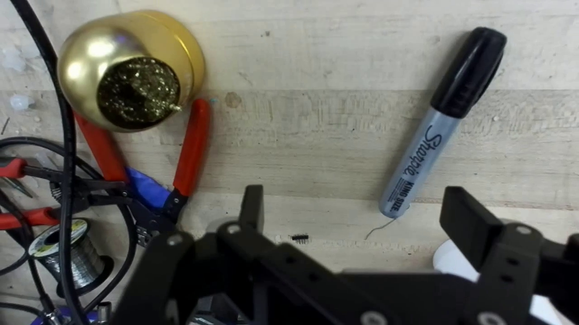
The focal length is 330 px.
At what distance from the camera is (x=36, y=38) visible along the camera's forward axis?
0.734ft

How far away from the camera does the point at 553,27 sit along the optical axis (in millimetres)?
189

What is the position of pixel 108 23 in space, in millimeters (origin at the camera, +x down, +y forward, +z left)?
(-77, 183, 101)

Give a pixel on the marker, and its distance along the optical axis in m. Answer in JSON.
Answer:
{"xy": [420, 158], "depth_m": 0.223}

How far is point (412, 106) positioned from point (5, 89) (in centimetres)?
31.6

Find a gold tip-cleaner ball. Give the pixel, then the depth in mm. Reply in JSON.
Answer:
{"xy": [130, 68], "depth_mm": 179}

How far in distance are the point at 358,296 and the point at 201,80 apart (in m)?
0.194

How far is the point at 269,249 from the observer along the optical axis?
0.098m

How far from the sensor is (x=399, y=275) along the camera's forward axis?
0.096 m

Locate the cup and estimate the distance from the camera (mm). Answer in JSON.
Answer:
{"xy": [454, 262], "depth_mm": 260}

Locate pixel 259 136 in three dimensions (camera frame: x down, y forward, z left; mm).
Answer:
(-21, 253, 24)

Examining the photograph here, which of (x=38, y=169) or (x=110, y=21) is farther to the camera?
(x=38, y=169)

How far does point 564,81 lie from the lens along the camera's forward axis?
0.663ft

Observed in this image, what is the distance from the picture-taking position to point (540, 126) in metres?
0.218

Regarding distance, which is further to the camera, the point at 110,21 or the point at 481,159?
the point at 481,159

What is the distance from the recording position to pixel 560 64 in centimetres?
19.8

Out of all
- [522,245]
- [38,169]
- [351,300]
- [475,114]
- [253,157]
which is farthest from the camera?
[38,169]

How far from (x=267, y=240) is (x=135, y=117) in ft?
0.438

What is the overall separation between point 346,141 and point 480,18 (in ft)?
0.360

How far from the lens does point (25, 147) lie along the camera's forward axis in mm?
293
